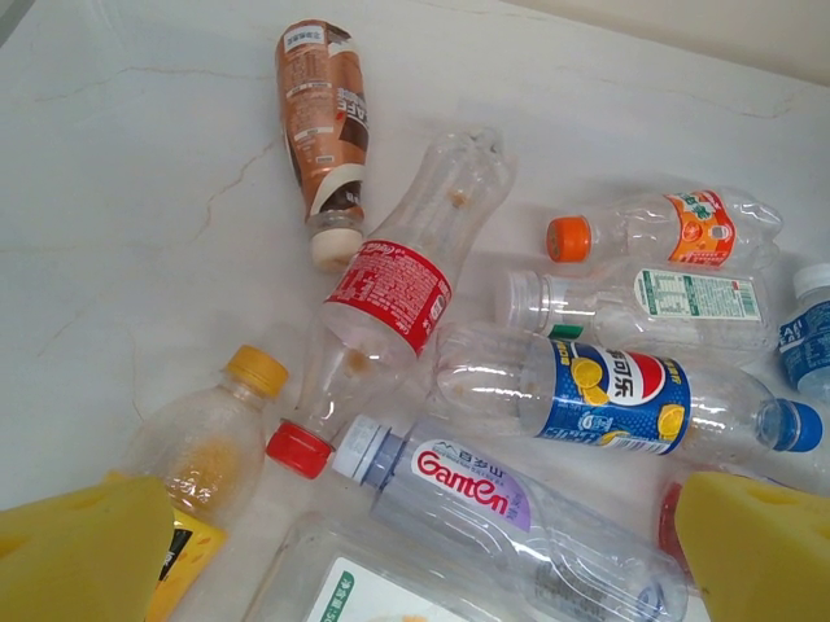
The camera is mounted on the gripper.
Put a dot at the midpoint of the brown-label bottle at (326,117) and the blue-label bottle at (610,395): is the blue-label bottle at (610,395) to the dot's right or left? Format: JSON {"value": "right"}
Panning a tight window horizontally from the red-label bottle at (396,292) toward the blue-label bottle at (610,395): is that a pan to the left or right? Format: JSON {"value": "right"}
